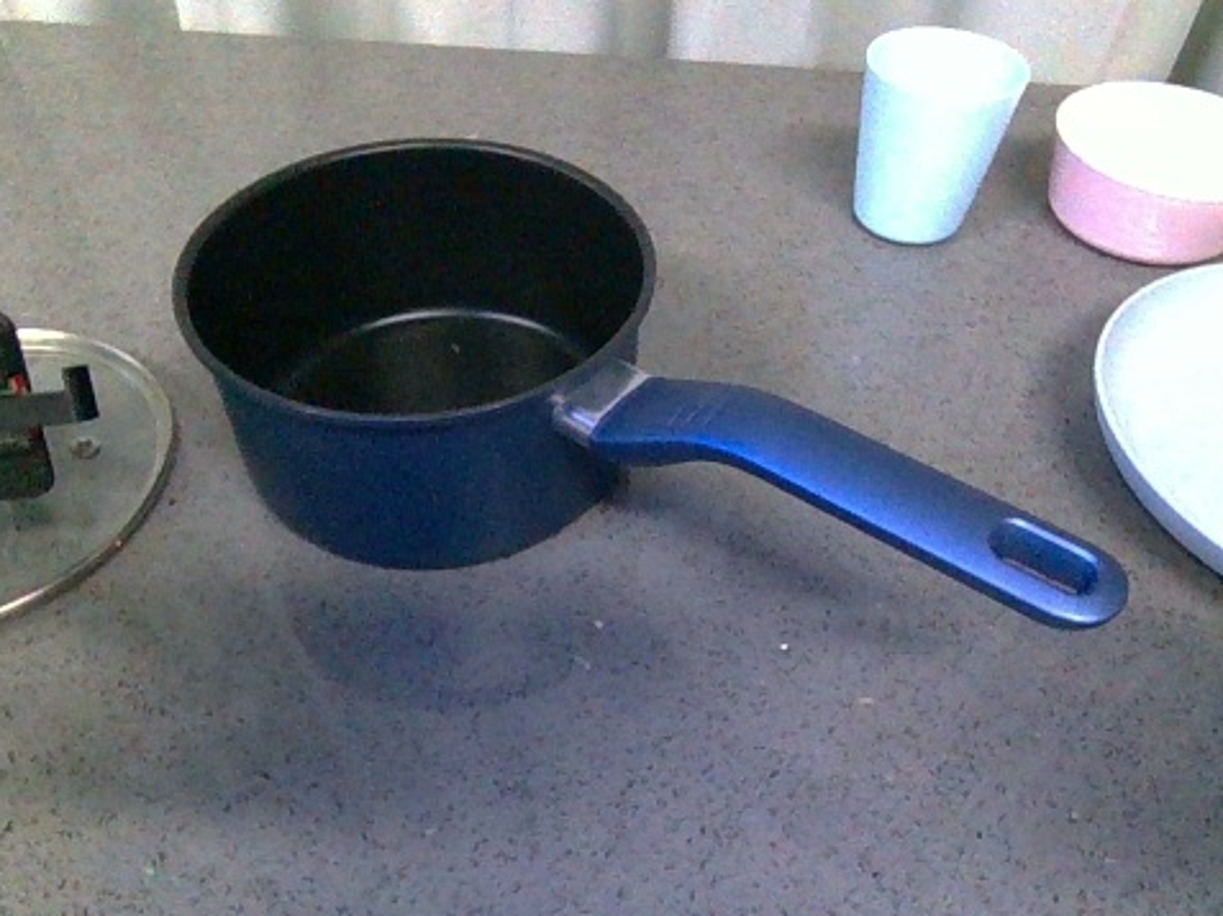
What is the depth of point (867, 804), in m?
0.329
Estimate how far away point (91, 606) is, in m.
0.370
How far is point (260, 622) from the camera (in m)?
0.374
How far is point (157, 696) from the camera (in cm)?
34.8
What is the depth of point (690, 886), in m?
0.309
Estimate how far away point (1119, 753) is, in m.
0.345
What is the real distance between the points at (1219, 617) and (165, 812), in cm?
38.6
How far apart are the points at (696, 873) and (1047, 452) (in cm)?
25.2
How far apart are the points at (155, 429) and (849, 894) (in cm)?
33.2
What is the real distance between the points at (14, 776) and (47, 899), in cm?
4.9
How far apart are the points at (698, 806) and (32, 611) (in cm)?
25.1
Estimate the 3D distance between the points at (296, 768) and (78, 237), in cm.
35.2
